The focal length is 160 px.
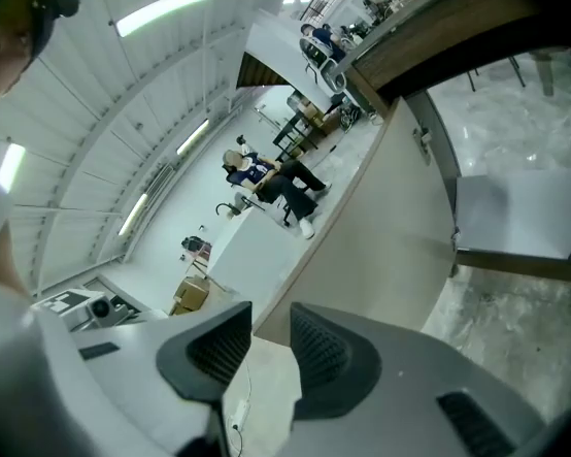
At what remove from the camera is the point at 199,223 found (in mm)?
3780

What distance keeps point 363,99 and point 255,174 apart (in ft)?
6.029

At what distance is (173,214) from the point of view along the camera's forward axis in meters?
3.550

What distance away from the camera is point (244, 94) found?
3.484 metres

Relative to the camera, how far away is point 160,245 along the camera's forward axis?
3435 millimetres

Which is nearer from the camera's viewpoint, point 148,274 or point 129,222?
point 129,222

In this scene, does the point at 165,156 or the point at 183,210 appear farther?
the point at 183,210

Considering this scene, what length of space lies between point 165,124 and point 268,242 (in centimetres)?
331.9

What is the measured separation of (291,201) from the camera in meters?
1.707

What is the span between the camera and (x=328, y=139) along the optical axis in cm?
279.4

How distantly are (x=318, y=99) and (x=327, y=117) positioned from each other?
1.357 feet

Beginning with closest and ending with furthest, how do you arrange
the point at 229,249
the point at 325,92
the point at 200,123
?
the point at 229,249 → the point at 325,92 → the point at 200,123

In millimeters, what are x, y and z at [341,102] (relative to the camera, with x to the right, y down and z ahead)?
(1097, -2350, 2373)

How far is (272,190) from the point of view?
1.746 m

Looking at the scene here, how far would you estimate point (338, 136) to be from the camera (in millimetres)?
2456

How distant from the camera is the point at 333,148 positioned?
235.7 cm

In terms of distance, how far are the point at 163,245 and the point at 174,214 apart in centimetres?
90.8

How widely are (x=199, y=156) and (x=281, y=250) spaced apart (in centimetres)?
382.9

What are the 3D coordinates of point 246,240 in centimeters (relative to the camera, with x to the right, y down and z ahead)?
(-34.2, 11.0, 134.4)

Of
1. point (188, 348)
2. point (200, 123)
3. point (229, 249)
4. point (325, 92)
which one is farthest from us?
point (200, 123)

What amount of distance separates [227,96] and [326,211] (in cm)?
409.2

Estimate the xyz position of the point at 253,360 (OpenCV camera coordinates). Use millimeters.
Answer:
(-228, 1003, 954)
